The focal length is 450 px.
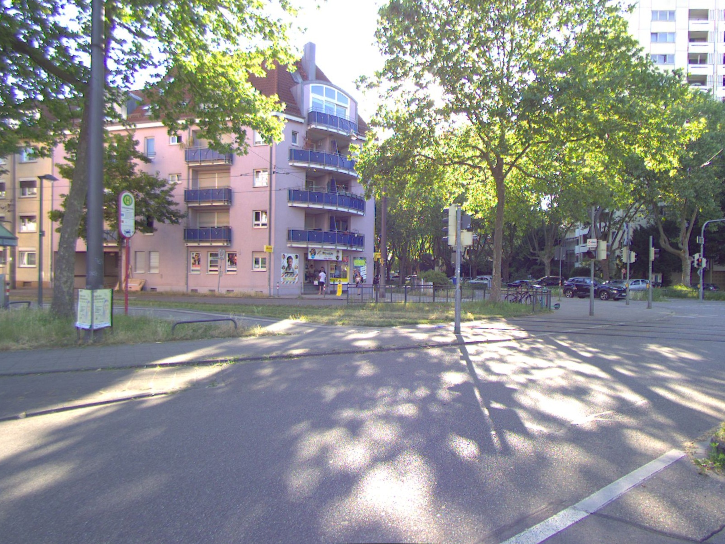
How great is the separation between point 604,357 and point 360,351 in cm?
480

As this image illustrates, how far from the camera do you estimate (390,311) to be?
1725cm

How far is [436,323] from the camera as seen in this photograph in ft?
46.7

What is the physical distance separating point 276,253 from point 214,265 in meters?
4.98

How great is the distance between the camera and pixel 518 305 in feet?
63.3

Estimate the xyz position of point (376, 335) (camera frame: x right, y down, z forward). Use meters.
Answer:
(0.35, 1.52, 11.13)

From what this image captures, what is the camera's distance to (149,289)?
3058 cm

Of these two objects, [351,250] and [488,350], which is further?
[351,250]

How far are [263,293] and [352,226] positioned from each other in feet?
32.9

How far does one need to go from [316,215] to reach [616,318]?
924 inches

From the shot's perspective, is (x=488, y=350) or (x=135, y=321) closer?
(x=488, y=350)

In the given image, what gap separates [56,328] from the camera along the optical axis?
11.2 m

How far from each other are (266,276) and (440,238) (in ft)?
67.4

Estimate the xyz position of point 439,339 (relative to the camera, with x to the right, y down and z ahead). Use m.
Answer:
(1.82, 1.53, 10.39)

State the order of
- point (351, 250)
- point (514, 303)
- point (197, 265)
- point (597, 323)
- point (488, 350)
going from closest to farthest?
point (488, 350), point (597, 323), point (514, 303), point (197, 265), point (351, 250)

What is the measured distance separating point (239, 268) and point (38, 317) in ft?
66.0

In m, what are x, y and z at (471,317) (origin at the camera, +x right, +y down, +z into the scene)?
(3.93, 1.57, 15.94)

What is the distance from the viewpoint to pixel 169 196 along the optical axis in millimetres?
33799

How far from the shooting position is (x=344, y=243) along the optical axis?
33.8m

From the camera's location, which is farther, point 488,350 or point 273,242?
point 273,242

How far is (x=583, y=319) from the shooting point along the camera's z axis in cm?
1568

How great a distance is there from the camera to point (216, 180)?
33272 mm

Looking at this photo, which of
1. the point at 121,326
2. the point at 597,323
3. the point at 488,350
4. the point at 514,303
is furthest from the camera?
the point at 514,303
